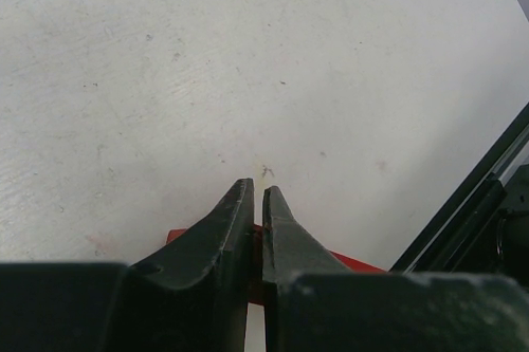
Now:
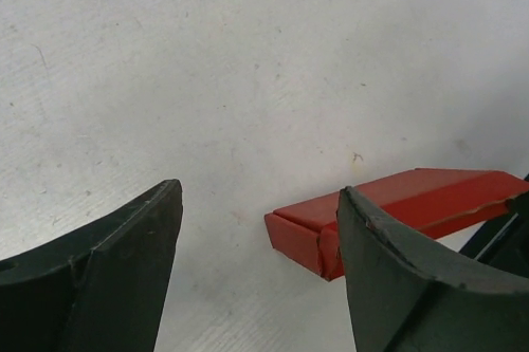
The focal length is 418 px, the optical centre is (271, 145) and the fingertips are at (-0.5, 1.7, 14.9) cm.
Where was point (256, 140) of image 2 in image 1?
[137, 136]
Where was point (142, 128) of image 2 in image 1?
out of view
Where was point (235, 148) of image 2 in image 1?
[104, 145]
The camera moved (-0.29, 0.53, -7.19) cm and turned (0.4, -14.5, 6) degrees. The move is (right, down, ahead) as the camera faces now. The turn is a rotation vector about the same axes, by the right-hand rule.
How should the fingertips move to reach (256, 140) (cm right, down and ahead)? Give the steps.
Same point in image 1: (137, 136)
Lens distortion: small
Corrected for the turn = (137, 136) rotated by (-0.4, 14.5, -6) degrees = (247, 147)
Shift in x = 247 - 256 = -9 px, too small to triangulate
Estimated depth: about 29.8 cm
Right of the camera = (x - centre x) * depth / focal length = (256 - 271) * 29.8 / 418 = -1.1 cm
Down from the camera = (y - centre y) * depth / focal length = (140 - 145) * 29.8 / 418 = -0.4 cm
Offset = (right, down, depth) - fingertips = (-1.1, -0.4, 29.8) - (-0.5, 1.7, 14.9) = (-0.6, -2.1, 14.9) cm
Is that point where the fingertips would close? no
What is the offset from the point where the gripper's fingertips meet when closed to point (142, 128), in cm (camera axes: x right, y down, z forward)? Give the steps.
Same point in image 1: out of view, so can't triangulate
Estimated depth: about 27.8 cm
Right of the camera = (x - centre x) * depth / focal length = (142 - 271) * 27.8 / 418 = -8.6 cm
Down from the camera = (y - centre y) * depth / focal length = (128 - 145) * 27.8 / 418 = -1.1 cm
Offset = (right, down, depth) - fingertips = (-8.6, -1.1, 27.8) - (-0.5, 1.7, 14.9) = (-8.1, -2.8, 12.9) cm
Is that point where the fingertips would close? no
